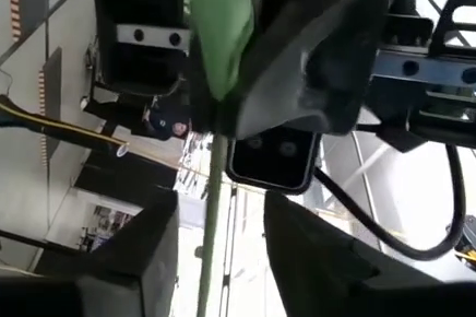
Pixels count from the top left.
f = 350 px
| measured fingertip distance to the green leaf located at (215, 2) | 0.06 m |
